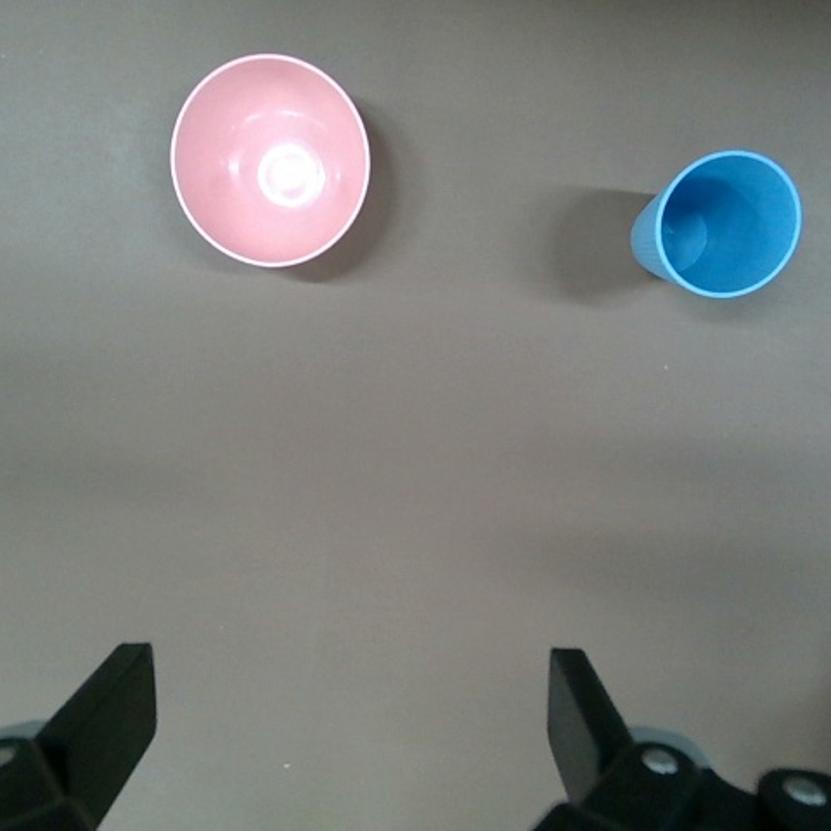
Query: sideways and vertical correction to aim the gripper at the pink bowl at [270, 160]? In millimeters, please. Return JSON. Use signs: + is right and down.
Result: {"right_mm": -83, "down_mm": -211}
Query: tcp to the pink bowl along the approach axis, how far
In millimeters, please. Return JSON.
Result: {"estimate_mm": 359}
